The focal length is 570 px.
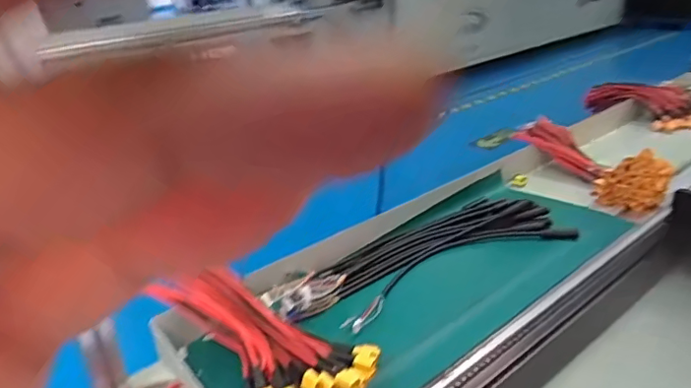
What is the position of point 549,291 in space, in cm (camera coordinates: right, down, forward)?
(23.6, 11.3, 65.5)

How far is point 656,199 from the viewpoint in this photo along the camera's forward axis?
81.2cm

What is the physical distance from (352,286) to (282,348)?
7.03 inches

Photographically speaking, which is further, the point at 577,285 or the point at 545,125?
the point at 545,125

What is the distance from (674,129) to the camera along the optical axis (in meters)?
1.098

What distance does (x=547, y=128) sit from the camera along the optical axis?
3.112 ft

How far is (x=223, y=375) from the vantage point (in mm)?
550

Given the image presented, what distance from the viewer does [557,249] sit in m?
0.724

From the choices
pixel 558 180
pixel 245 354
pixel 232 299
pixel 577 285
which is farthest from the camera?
pixel 558 180

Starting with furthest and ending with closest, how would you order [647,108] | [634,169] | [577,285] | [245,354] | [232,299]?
[647,108]
[634,169]
[577,285]
[232,299]
[245,354]

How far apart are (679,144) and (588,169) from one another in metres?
0.342

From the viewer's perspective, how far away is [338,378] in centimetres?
47.2

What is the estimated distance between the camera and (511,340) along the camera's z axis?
0.598 metres

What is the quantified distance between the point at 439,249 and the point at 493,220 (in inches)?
3.90

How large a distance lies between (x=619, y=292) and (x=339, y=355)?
450mm

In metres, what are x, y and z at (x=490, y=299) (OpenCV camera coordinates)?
(0.164, 0.120, 0.641)

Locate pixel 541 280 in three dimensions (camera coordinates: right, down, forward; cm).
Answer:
(23.3, 10.2, 67.3)

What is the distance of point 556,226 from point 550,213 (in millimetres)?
22

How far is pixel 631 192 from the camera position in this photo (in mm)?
801

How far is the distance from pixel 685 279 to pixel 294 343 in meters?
0.566

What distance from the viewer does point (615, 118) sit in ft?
4.033

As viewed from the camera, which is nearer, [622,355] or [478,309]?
[478,309]

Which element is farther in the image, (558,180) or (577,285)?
(558,180)
